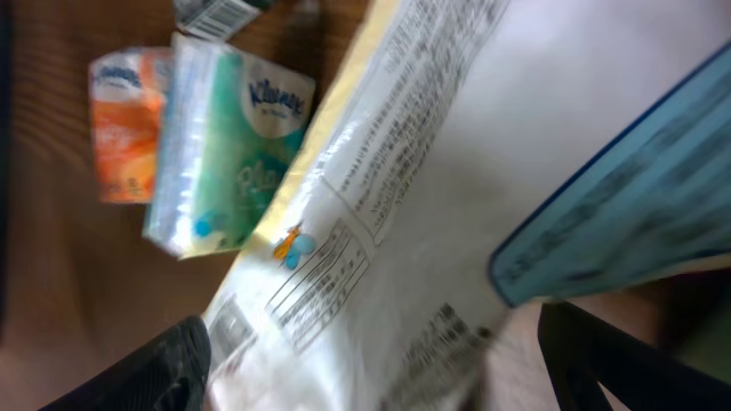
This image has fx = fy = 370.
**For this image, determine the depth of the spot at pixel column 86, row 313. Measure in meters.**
0.263

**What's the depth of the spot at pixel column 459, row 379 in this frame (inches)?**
5.2

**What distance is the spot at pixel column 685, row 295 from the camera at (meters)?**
0.101

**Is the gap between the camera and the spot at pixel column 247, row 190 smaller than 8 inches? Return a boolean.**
True

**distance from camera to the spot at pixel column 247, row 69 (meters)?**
0.128

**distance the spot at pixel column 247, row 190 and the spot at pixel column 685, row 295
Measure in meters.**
0.140

